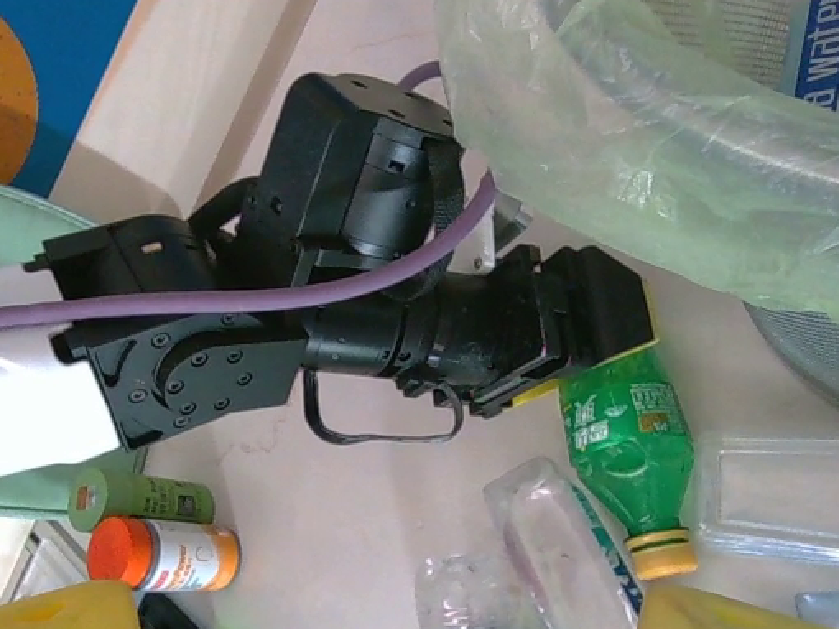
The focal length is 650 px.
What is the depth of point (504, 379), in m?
0.310
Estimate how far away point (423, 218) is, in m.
0.248
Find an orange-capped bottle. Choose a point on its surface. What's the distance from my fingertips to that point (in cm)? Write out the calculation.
Where the fingertips would meet: at (387, 615), depth ≈ 9.4 cm
Orange-capped bottle: at (160, 557), depth ≈ 46.1 cm
Ahead = object depth - fingertip depth = 46.1 - 9.4 = 36.7 cm
Right of the fingertips ≈ -15.8 cm
Down from the fingertips ≈ 9.1 cm
Distance = √(ahead² + right² + down²) = √(36.7² + (-15.8)² + 9.1²) = 41.0 cm
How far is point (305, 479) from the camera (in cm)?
51.1
